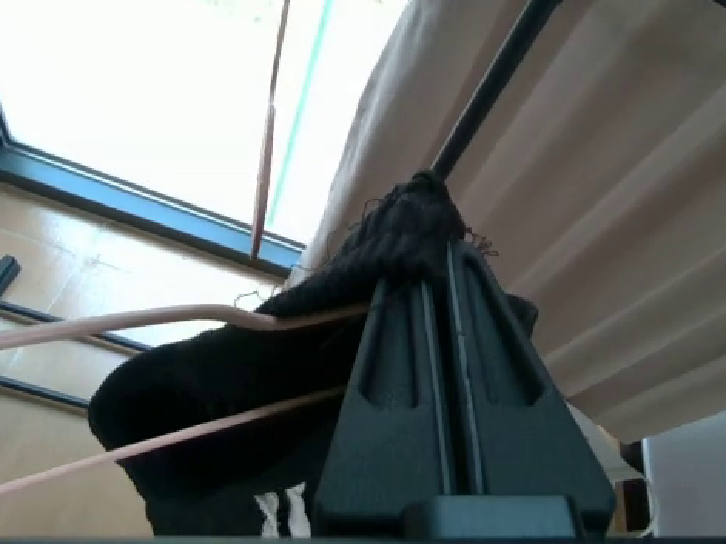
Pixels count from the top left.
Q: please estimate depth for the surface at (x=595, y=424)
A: That's 119.1 centimeters.
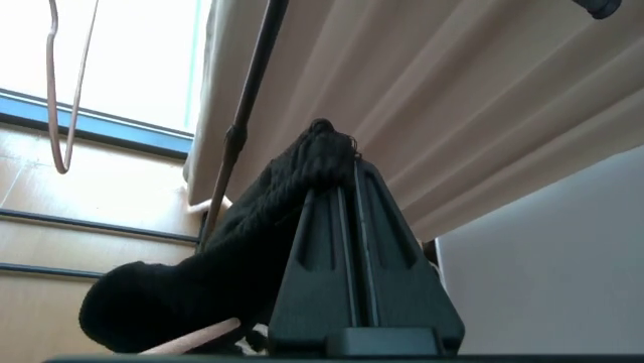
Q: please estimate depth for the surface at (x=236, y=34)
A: That's 59.5 centimeters.
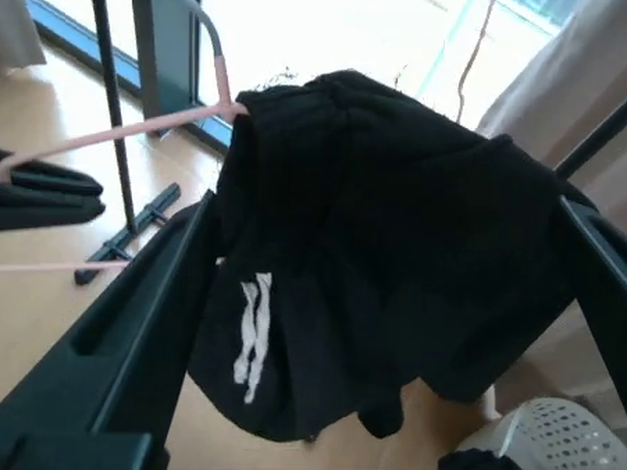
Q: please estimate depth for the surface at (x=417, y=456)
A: That's 115.5 centimeters.
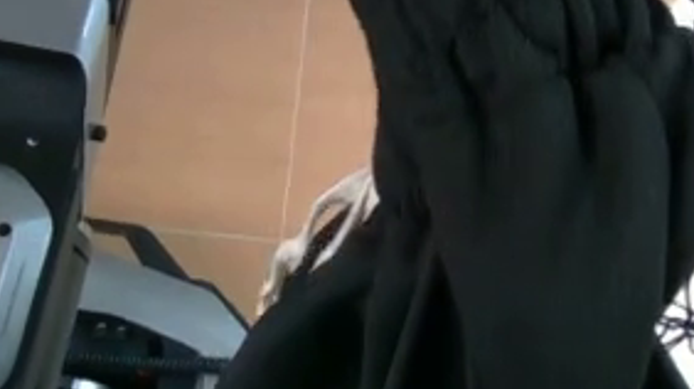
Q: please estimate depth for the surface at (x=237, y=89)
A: That's 147.1 centimeters.
